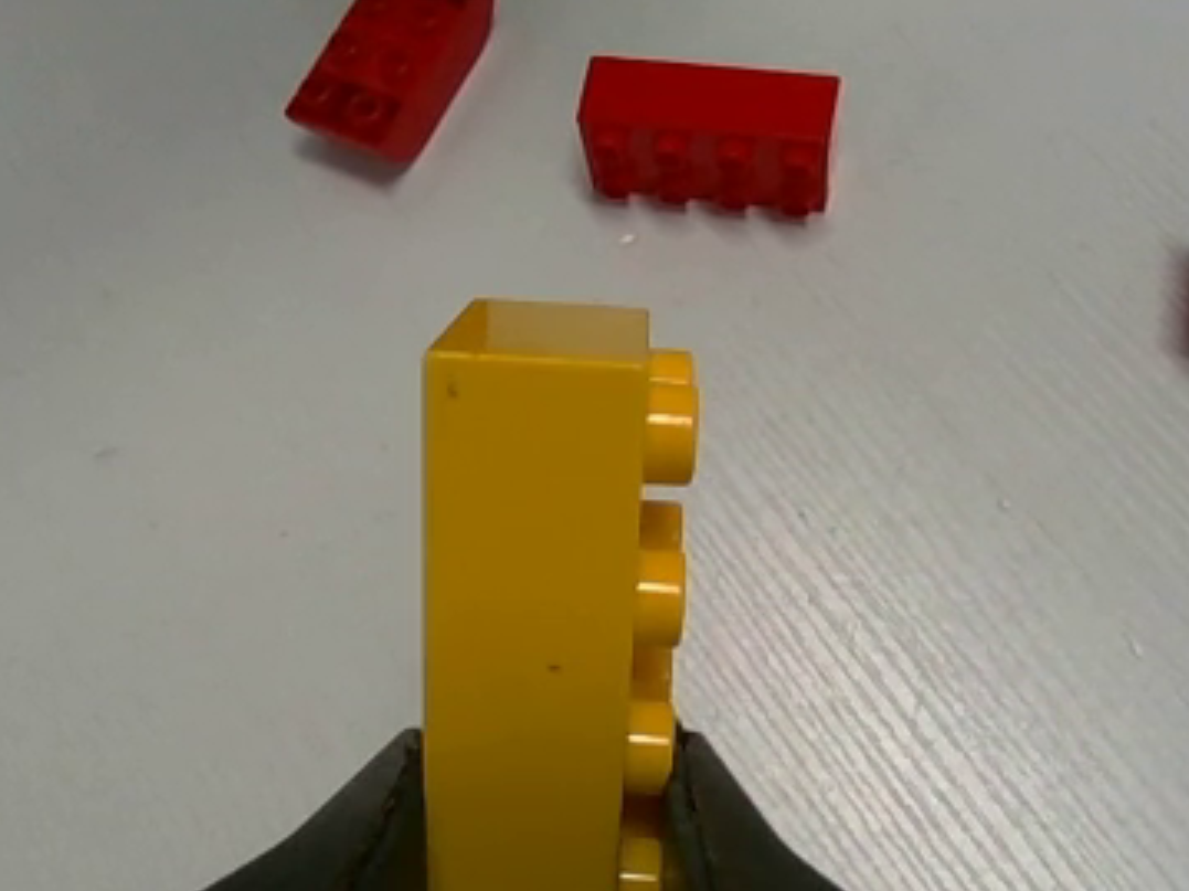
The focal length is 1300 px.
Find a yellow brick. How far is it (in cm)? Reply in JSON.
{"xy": [524, 501], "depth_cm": 11.4}
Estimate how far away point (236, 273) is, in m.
0.360
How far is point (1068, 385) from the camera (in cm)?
32.1
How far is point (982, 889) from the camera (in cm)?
29.2
